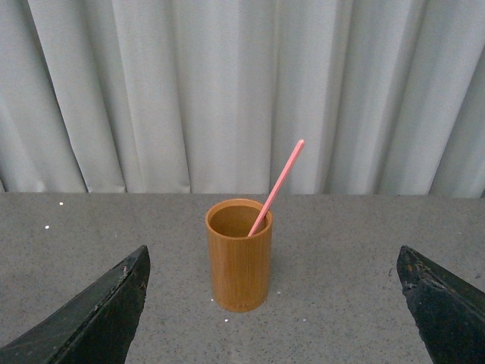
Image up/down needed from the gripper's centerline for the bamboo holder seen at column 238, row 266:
down
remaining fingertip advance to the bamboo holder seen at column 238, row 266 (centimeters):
18.5
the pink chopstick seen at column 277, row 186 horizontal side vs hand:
right
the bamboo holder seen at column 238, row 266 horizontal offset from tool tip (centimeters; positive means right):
-1.3
